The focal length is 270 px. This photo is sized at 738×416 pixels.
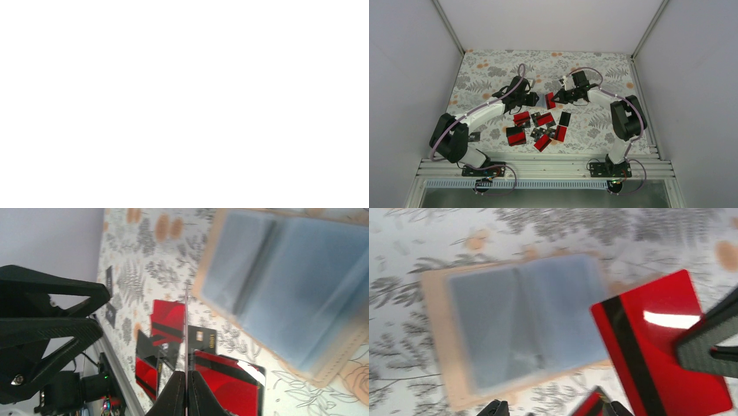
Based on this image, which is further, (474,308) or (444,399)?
(474,308)

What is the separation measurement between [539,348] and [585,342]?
0.041 metres

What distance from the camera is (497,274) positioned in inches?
8.74

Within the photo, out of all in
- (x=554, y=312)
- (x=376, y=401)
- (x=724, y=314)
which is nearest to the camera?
(x=724, y=314)

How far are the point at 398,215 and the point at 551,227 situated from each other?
0.127m

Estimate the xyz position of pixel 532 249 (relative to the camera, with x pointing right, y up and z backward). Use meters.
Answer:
(-0.019, 0.056, -0.239)

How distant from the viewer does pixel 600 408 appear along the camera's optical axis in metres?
0.224

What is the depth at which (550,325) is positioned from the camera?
0.742 ft

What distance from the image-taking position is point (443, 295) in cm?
20.3

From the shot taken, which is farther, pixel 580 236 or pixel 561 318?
pixel 580 236

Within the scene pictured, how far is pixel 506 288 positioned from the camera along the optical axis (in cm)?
22.2

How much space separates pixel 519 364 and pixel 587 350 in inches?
2.36

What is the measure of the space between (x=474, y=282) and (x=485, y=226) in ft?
0.172

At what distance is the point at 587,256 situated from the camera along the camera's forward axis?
0.843ft

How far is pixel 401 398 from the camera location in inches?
7.01

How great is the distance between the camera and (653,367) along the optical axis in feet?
0.480

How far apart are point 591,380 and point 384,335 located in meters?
0.164

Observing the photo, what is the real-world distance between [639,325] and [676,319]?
0.064 feet

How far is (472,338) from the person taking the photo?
0.203 m

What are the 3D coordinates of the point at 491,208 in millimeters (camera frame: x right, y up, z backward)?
(-55, 91, -235)

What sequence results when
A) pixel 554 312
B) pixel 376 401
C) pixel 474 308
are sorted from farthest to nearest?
pixel 554 312, pixel 474 308, pixel 376 401

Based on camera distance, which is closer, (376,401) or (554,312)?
(376,401)

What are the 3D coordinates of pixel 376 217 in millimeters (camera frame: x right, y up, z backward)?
(-134, 72, -201)
